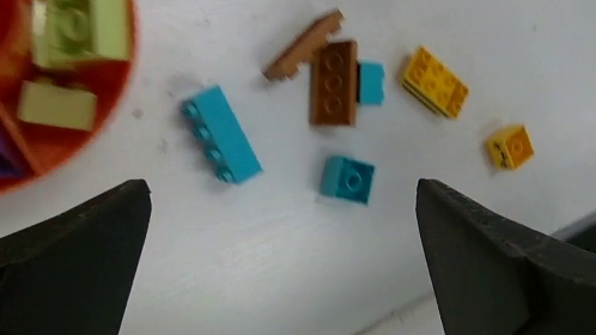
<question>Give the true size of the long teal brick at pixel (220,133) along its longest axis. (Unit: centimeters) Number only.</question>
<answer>6.2</answer>
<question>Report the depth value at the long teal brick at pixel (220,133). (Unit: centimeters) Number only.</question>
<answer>29.3</answer>
